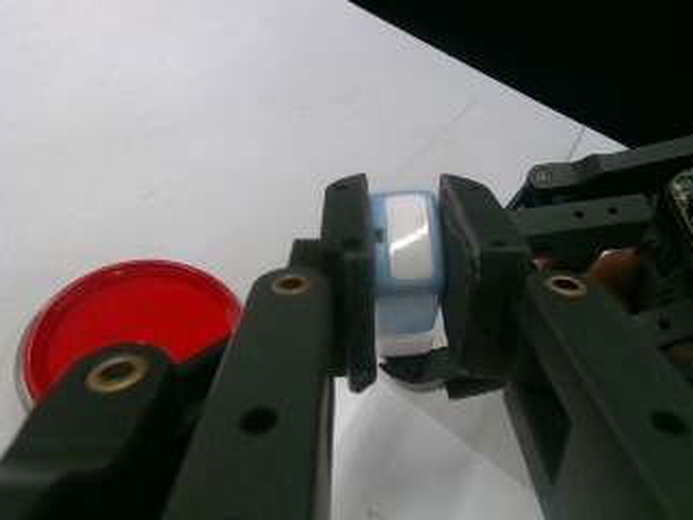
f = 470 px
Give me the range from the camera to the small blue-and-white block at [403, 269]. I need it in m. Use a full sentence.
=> The distance between the lens and the small blue-and-white block at [403, 269] is 0.099 m.
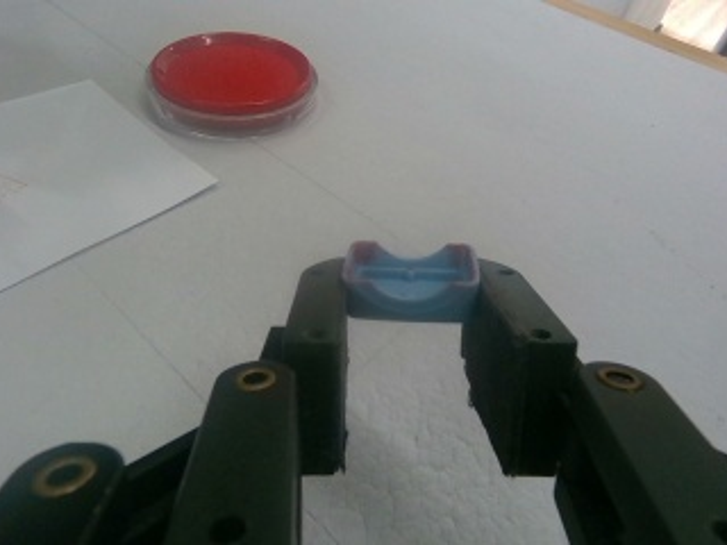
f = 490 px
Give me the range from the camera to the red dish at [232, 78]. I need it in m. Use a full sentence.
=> The distance between the lens and the red dish at [232, 78] is 0.229 m.
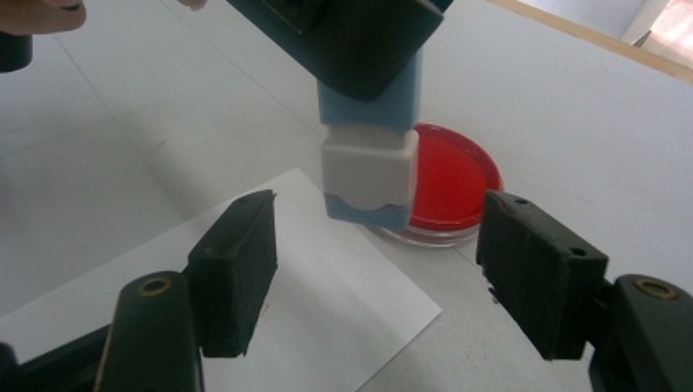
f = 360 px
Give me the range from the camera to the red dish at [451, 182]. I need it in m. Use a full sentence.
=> The distance between the lens and the red dish at [451, 182] is 0.182 m.
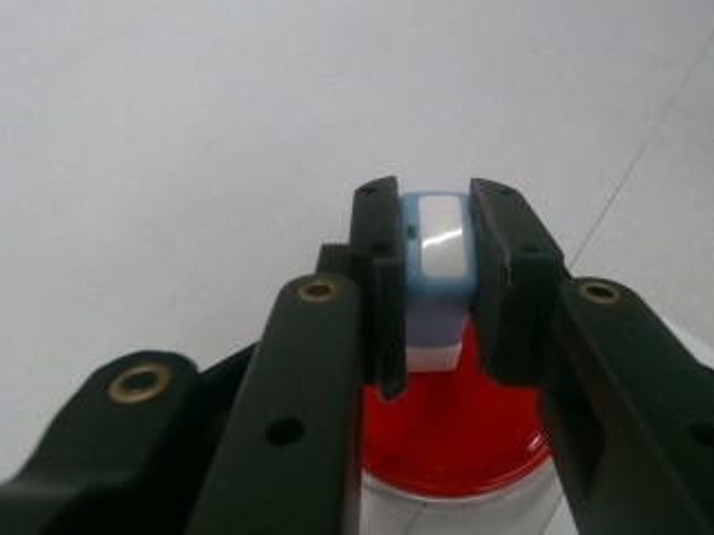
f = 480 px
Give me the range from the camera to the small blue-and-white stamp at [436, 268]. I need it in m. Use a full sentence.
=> The distance between the lens and the small blue-and-white stamp at [436, 268] is 0.097 m.
